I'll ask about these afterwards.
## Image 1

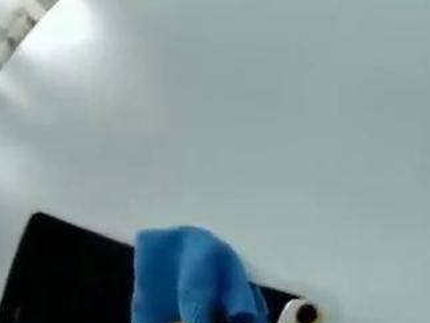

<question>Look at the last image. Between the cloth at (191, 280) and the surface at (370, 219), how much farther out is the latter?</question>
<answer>2.1cm.</answer>
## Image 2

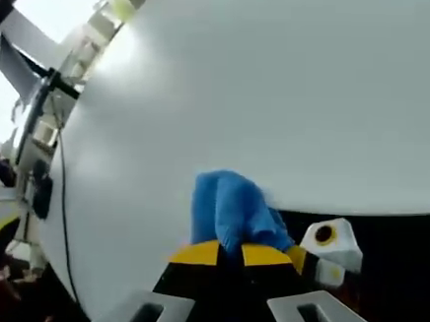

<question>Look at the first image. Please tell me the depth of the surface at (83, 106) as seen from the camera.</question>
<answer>25.9cm.</answer>
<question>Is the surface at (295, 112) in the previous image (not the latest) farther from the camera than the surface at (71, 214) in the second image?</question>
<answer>No.</answer>
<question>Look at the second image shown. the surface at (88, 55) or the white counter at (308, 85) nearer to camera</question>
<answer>The white counter at (308, 85).</answer>
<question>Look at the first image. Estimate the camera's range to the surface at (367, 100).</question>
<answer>15.9cm.</answer>
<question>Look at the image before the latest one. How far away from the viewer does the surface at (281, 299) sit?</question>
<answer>11.5cm.</answer>
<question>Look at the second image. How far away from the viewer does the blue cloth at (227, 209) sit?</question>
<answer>11.1cm.</answer>
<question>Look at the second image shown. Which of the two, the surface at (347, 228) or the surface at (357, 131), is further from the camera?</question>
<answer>The surface at (357, 131).</answer>
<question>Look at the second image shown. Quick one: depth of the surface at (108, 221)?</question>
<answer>21.7cm.</answer>
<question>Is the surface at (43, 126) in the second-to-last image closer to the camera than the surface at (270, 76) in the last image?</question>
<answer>No.</answer>
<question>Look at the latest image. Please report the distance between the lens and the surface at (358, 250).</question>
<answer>8.6cm.</answer>
